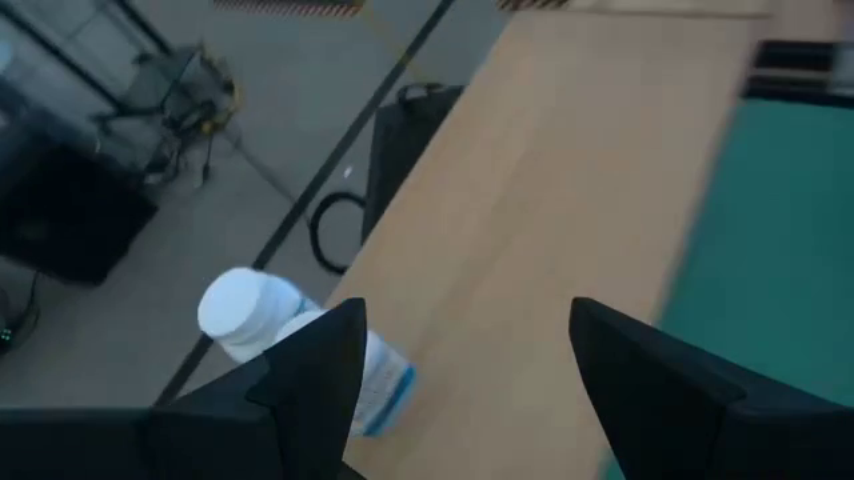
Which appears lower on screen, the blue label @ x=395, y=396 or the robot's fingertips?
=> The blue label @ x=395, y=396 is lower in the image.
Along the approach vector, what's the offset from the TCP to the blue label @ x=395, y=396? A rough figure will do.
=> The blue label @ x=395, y=396 is 101 mm ahead.
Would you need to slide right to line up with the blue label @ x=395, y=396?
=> No.
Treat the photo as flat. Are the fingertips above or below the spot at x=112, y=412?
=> The fingertips appear above the spot at x=112, y=412 in the photo.
